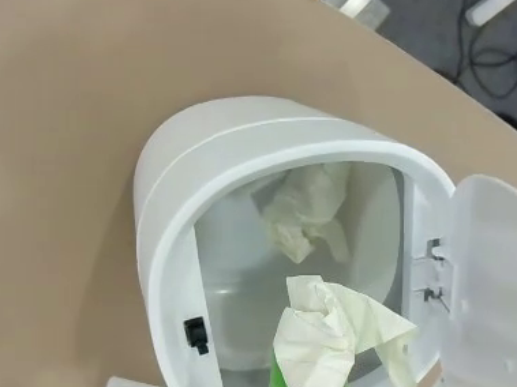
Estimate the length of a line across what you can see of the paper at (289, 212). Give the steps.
True size ~ 4.6 cm
Opposite edges: (262, 212), (337, 212)
Size in the image = 337 - 262 = 75 px
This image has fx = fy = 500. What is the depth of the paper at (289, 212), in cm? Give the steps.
Distance from the camera = focal length * true size / size in the image = 500 * 4.6 / 75 = 30.7 cm
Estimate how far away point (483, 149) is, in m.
0.36
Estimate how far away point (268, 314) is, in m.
0.31
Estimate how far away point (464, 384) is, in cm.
19.0
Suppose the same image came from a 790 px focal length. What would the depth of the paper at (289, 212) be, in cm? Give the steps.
Distance from the camera = focal length * true size / size in the image = 790 * 4.6 / 75 = 48.5 cm
